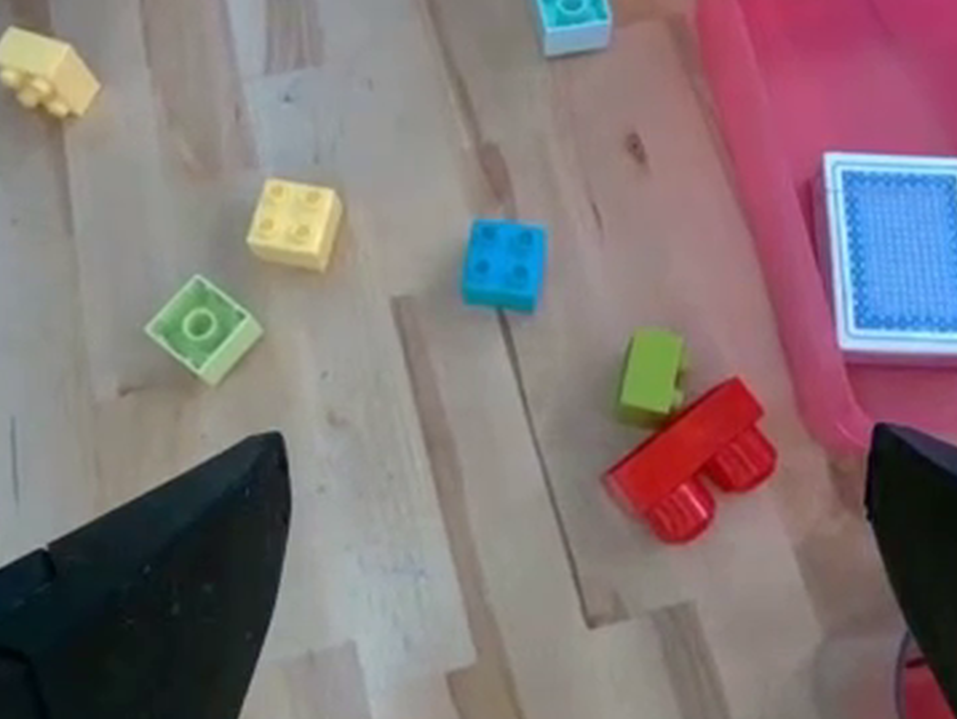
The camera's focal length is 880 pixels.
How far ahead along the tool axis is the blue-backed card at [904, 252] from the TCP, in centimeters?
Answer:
25.9
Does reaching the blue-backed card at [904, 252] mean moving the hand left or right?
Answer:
right
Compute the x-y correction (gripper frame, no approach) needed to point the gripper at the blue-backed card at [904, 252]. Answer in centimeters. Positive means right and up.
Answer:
[15.2, -4.3]
